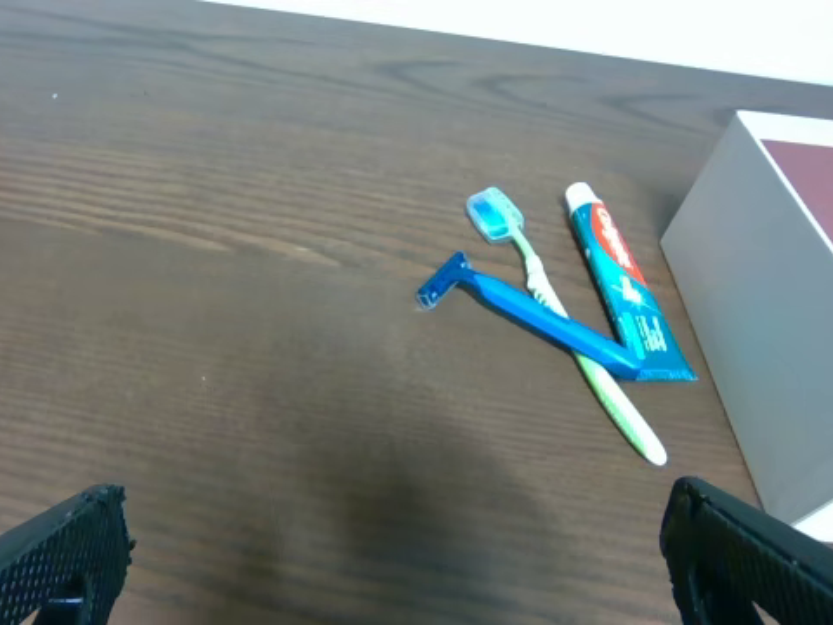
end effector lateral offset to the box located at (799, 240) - 0.18 m to the right
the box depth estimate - 0.24 m
